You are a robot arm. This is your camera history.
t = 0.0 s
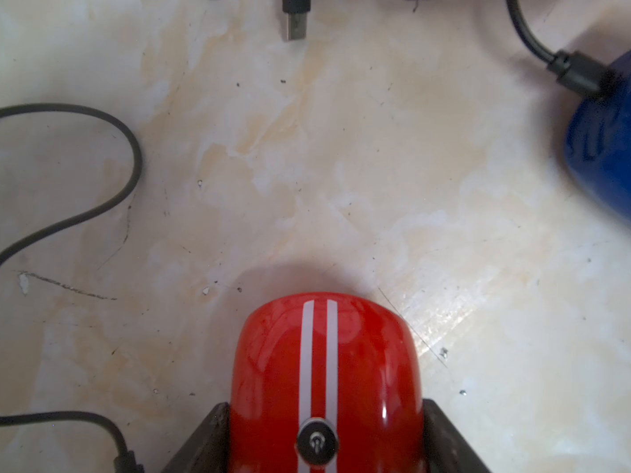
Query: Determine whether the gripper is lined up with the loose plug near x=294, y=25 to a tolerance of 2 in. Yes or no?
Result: No
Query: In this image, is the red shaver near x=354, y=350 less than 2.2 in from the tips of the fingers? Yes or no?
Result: Yes
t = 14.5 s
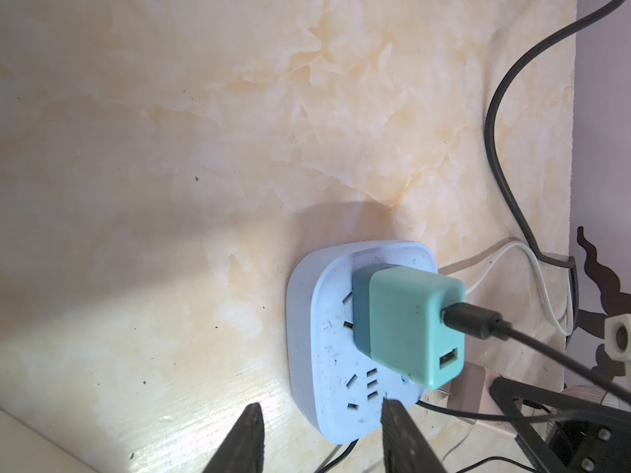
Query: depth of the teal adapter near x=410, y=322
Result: 4.7 in
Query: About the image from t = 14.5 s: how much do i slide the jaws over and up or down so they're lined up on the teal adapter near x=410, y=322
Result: 1.5 in right; 0.5 in up
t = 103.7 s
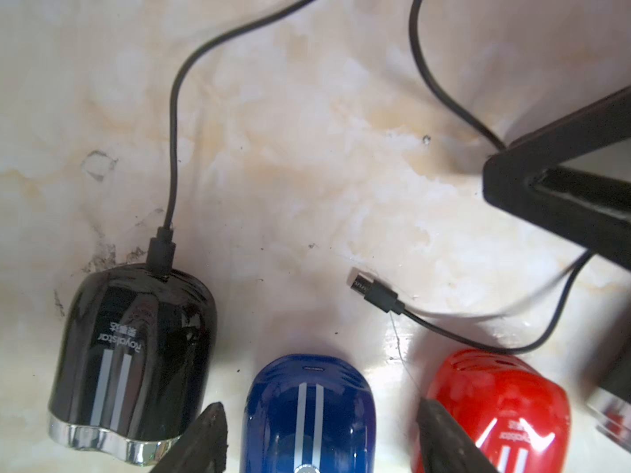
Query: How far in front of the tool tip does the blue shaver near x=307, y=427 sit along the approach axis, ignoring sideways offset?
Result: 0.3 in
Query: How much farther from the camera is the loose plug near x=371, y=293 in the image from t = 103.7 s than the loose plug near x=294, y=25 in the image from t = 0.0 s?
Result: 1.0 in
